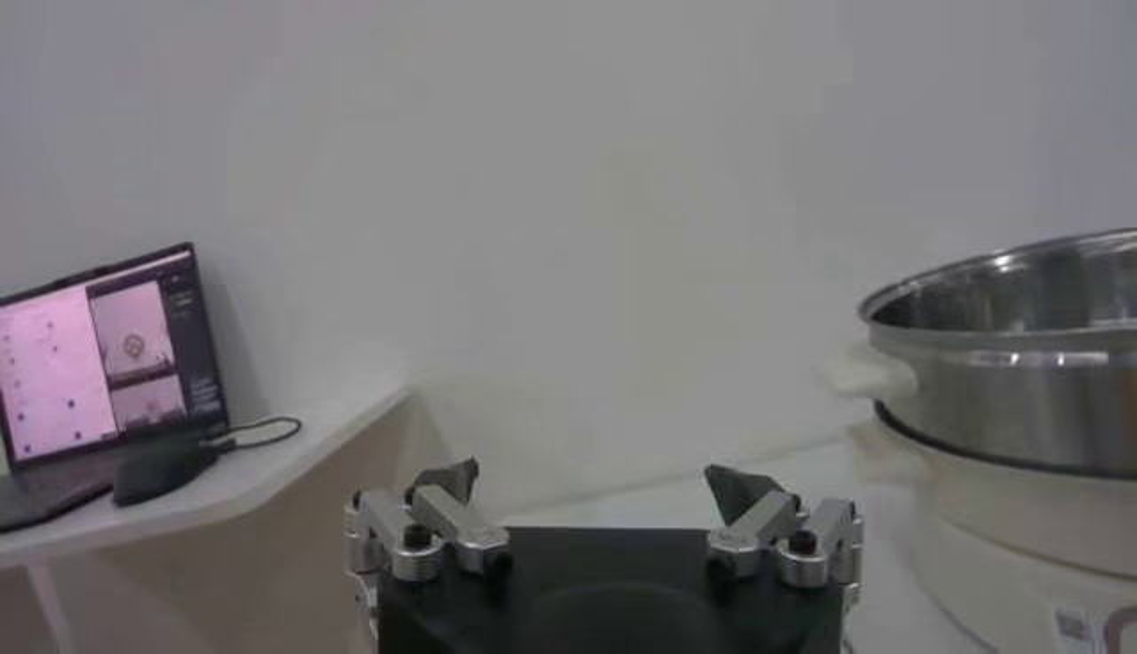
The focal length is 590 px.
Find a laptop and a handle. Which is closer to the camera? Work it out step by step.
Laptop: pixel (109, 359), depth ≈ 78.7 cm
Handle: pixel (862, 374), depth ≈ 38.0 cm
Depths: 38.0 < 78.7
Answer: handle
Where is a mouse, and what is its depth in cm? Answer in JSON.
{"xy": [164, 466], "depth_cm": 52.8}
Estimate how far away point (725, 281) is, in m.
0.710
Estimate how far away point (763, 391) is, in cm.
72.6
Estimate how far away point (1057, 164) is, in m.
0.627
